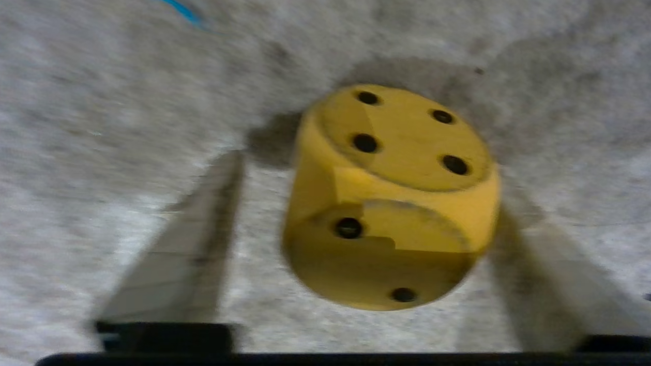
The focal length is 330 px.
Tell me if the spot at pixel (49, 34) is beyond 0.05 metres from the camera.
yep

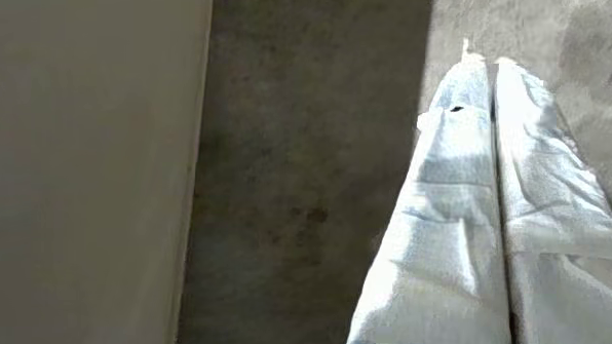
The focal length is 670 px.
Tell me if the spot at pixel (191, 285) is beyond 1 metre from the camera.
nope

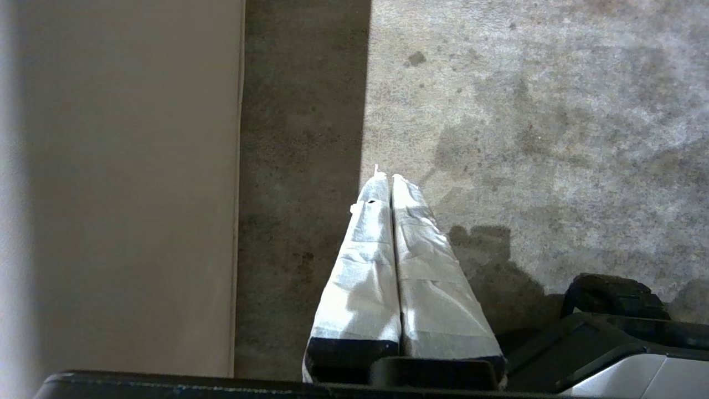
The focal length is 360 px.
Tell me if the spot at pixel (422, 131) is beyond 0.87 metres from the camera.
nope

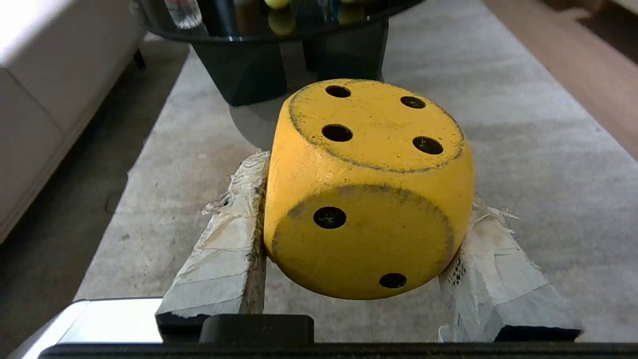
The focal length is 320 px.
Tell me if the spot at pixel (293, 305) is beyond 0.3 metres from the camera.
yep

